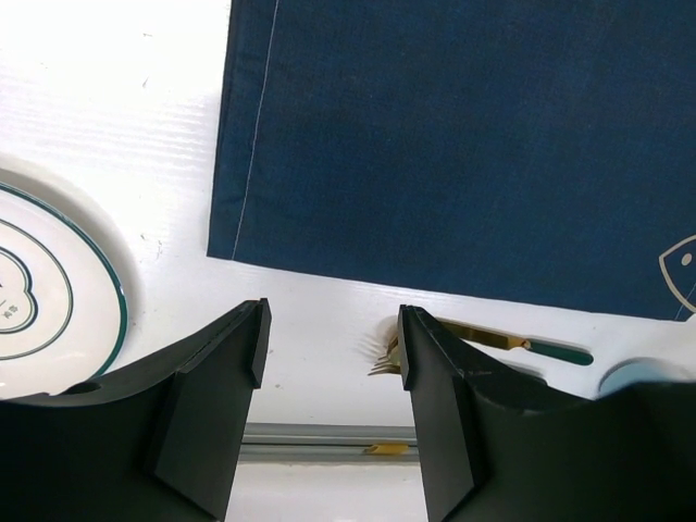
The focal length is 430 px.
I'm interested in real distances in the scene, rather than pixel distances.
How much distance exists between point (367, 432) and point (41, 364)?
0.286m

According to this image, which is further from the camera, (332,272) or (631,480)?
(332,272)

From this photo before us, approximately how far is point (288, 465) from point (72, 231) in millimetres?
283

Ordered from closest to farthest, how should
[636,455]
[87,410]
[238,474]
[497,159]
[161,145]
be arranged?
[636,455]
[87,410]
[161,145]
[497,159]
[238,474]

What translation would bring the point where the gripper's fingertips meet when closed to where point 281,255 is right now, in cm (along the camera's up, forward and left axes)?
(2.4, 16.4, 4.3)

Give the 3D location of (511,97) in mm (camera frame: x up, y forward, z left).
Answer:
(114, 290, -112)

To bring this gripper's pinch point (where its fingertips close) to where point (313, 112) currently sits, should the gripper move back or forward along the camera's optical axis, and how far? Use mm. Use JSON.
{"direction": "forward", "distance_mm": 122}

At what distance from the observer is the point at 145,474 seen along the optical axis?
7.1 cm

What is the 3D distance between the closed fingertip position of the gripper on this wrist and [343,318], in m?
0.205

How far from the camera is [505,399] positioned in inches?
2.71

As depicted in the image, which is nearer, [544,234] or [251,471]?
[544,234]

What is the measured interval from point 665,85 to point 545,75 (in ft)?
0.320

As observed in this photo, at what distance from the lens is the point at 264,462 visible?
40.5 cm

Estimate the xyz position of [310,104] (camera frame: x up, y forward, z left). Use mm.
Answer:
(101, 269, 24)

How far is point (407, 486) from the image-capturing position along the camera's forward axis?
0.462 metres

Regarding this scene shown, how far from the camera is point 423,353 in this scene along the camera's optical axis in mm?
112

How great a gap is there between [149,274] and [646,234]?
0.407 m

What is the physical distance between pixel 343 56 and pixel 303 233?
0.119 meters

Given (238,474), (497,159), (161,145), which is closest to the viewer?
(161,145)

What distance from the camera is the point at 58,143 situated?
256mm

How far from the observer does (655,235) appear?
14.49 inches

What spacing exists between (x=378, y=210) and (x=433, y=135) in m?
0.064

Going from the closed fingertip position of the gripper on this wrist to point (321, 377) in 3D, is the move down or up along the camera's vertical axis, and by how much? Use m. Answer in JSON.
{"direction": "down", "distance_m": 0.083}

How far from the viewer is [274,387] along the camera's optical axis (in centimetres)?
37.4

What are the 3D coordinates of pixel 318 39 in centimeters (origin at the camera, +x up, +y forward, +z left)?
(13.4, 25.3, 1.8)

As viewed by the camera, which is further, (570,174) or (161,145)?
(570,174)

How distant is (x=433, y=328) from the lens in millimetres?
117
